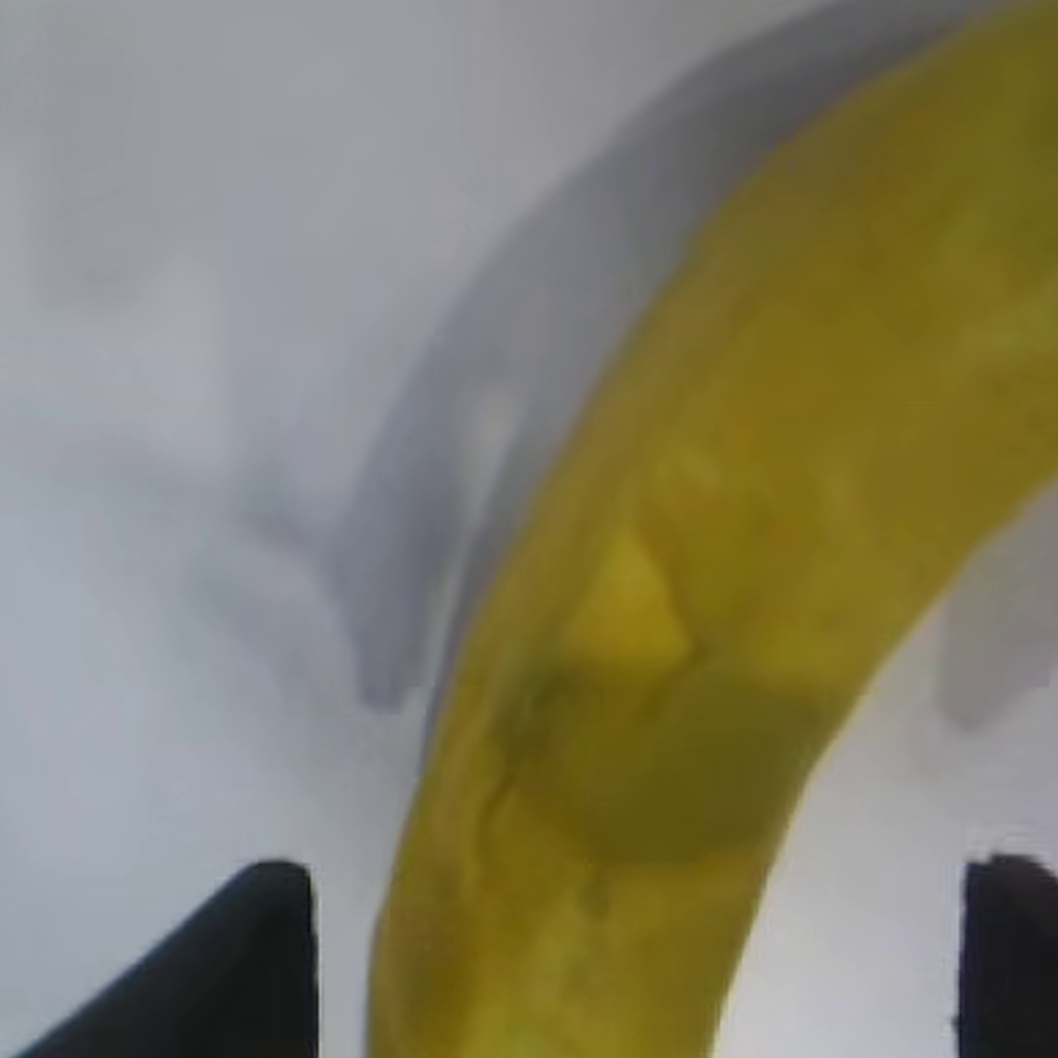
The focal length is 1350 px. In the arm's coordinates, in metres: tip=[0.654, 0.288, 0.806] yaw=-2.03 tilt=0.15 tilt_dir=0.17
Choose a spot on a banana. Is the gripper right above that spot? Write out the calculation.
Banana: at (666, 699)
Spot straight below the gripper: (637, 954)
Error right in the image ≈ 0.001 m
Error up in the image ≈ 0.026 m
Image right, in the arm's axes = (cos(yaw), sin(yaw)) = (cos(-2.03), sin(-2.03)) = (-0.443, -0.896)
Image up, in the arm's axes = (-sin(yaw), cos(yaw)) = (0.896, -0.443)
Move = error right × image right + error up × image up = 0.001 × (-0.443, -0.896) + 0.026 × (0.896, -0.443) = (0.023, -0.012) m
Goal = tip + move = (0.654, 0.288) + (0.023, -0.012) = (0.677, 0.276) m
Length of the move = √(0.023² + (-0.012)²) = 0.026 m
Lined up (within 0.02 m)? 0.026 ≥ 0.02, so no
